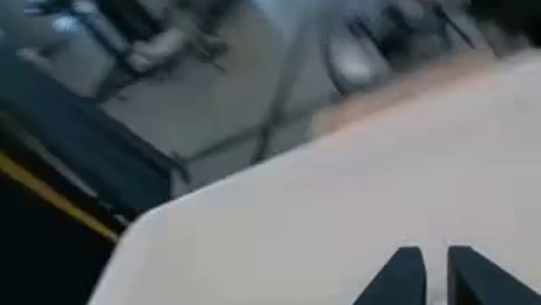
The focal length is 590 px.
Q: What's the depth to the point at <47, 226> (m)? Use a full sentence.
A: Looking through the camera, the point at <47, 226> is about 1.338 metres away.
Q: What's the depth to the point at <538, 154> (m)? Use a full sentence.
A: Looking through the camera, the point at <538, 154> is about 0.361 metres away.
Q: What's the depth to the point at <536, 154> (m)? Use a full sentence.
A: Looking through the camera, the point at <536, 154> is about 0.362 metres away.
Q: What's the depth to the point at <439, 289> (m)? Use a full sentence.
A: Looking through the camera, the point at <439, 289> is about 0.461 metres away.
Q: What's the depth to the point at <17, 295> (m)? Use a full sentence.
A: Looking through the camera, the point at <17, 295> is about 1.435 metres away.
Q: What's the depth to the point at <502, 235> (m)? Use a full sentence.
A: Looking through the camera, the point at <502, 235> is about 0.412 metres away.
